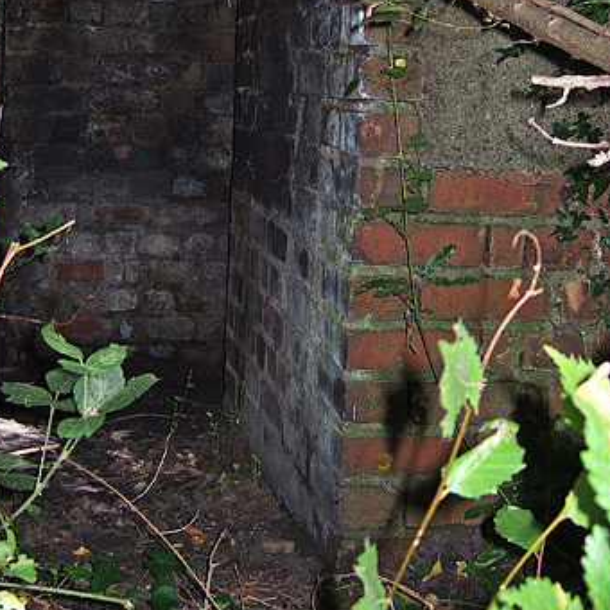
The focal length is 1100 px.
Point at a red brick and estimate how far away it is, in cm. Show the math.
Position in the image: (496, 192)
Endpoints: (431, 191), (558, 194)
Span in the image = √((558 - 431)² + (194 - 191)²) = 127 px
Actual span ≈ 21.2 cm
Depth = focal length · actual span / span in the image = 1100 · 21.2 / 127 = 183.6 cm
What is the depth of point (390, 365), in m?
1.823
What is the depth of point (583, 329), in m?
1.869
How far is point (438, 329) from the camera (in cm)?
182.1
